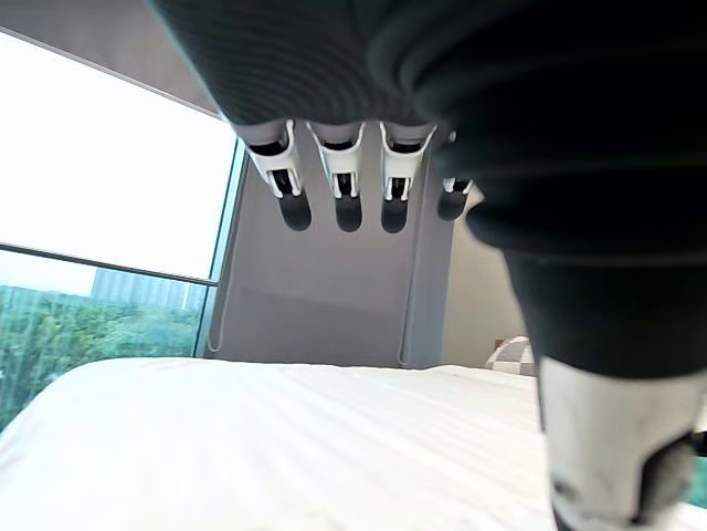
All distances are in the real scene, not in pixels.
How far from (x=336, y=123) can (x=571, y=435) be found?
0.288 ft

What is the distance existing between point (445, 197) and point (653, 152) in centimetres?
12.8

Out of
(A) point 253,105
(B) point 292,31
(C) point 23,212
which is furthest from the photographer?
(C) point 23,212

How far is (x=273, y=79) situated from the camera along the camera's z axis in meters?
0.073

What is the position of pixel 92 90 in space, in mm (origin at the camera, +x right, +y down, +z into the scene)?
(-1029, -705, 1266)

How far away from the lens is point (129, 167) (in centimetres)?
133.0

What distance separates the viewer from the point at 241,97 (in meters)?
0.079

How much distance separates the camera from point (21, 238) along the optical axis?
1.185 meters

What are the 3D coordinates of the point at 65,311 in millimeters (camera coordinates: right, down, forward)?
(-1112, 133, 1251)

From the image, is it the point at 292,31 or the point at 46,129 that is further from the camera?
the point at 46,129

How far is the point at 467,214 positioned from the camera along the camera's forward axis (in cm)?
6.9

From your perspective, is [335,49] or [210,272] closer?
[335,49]

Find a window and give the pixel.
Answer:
[101, 220]

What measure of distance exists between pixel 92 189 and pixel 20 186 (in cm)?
21.0

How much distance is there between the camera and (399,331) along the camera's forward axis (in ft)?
6.061

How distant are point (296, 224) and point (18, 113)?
5.400 feet

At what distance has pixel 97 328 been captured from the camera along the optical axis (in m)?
1.298

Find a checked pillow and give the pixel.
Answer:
(510, 355)

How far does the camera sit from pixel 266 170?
0.445 ft
